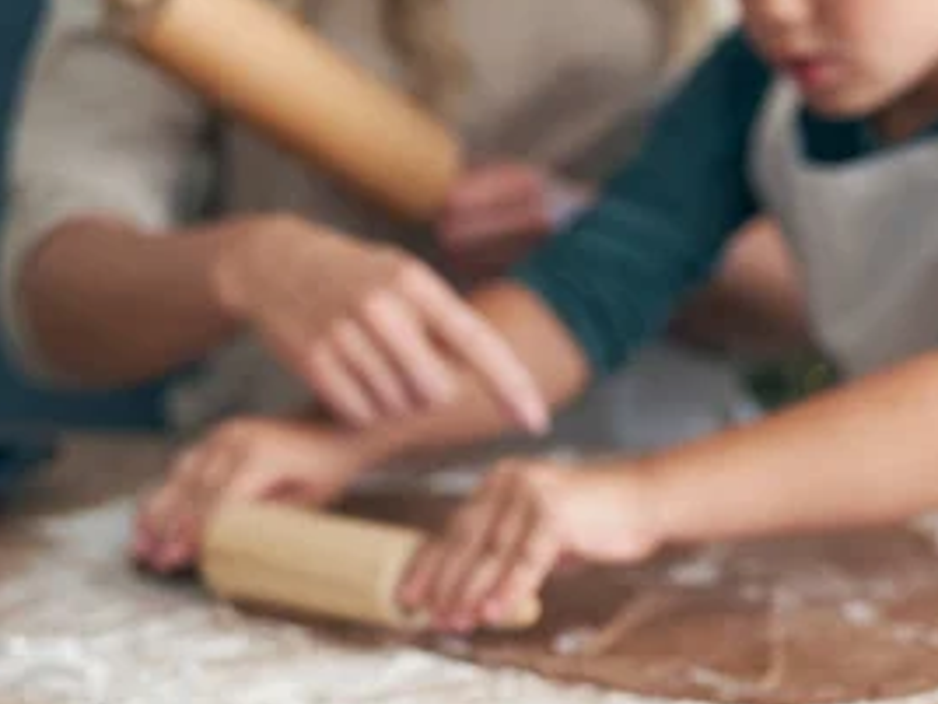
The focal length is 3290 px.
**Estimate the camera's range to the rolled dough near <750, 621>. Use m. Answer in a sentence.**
Seen from the camera, the rolled dough near <750, 621> lies at a depth of 1.441 metres.

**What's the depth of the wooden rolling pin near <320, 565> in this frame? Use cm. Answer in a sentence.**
The depth of the wooden rolling pin near <320, 565> is 144.6 centimetres.

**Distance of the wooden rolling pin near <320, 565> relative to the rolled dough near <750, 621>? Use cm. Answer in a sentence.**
A string stretched from the rolled dough near <750, 621> to the wooden rolling pin near <320, 565> would measure 19.1 centimetres.

